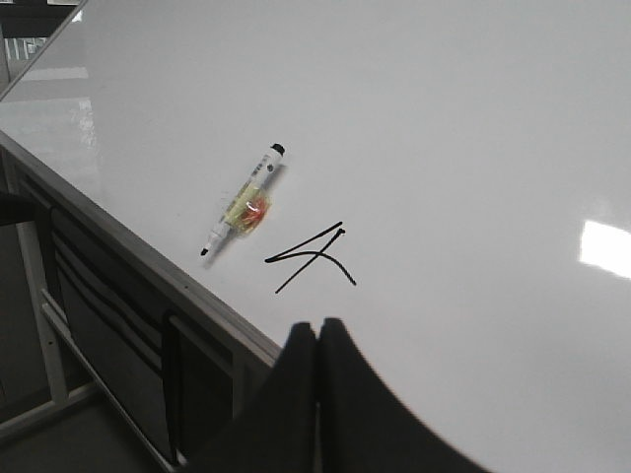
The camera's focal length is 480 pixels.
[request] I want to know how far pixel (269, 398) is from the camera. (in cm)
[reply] 8.0 centimetres
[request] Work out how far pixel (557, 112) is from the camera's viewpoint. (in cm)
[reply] 39.3 centimetres
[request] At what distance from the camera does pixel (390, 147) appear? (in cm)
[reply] 44.6 centimetres
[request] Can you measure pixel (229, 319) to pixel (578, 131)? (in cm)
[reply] 32.7 centimetres
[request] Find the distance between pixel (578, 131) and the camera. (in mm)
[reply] 379 millimetres
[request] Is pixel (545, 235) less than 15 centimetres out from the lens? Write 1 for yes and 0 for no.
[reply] 0
